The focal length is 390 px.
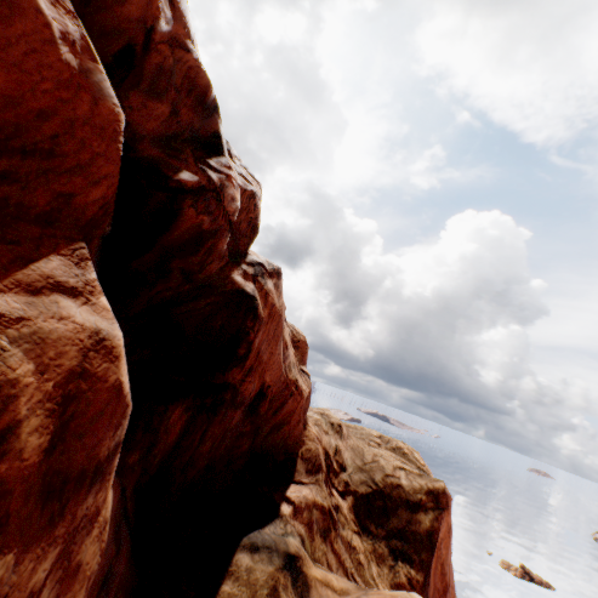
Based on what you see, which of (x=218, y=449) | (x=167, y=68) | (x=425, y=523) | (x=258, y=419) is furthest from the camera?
(x=425, y=523)

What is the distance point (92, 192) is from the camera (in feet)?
15.4

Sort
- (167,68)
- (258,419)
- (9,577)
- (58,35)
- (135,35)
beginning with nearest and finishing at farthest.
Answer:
(9,577) < (58,35) < (135,35) < (167,68) < (258,419)

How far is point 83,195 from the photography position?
15.1 ft

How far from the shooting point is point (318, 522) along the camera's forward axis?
1103 cm

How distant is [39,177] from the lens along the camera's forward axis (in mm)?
4076

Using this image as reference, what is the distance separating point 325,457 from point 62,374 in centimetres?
1299

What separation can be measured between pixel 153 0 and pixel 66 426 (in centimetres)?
610

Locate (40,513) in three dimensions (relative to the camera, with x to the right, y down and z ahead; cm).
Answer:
(-222, 184, 326)

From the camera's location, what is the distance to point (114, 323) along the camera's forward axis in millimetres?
4542

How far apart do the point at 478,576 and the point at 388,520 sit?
8656 cm

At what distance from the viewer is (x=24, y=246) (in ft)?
12.7

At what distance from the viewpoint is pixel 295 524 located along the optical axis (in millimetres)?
10065

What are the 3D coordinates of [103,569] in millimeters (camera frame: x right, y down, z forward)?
(-2401, 3310, 4687)

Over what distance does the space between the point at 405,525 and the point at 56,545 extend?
13.6 metres

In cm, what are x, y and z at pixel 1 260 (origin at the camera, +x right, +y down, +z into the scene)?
(-282, -37, 356)

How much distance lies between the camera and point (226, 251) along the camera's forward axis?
344 inches

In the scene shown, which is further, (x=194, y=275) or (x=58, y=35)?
(x=194, y=275)

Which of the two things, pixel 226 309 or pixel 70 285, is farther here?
pixel 226 309

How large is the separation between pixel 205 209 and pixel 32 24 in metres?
4.47

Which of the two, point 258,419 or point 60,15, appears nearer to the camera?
point 60,15

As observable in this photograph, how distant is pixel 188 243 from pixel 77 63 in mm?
3971

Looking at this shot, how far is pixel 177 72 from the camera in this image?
7042mm
